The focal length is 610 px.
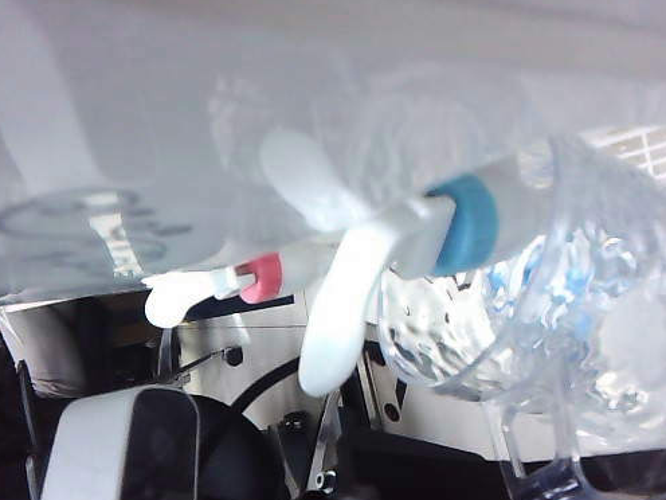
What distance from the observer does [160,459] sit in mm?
128

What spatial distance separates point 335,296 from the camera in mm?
138

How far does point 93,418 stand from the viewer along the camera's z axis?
0.429 ft

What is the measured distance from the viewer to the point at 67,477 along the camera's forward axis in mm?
122
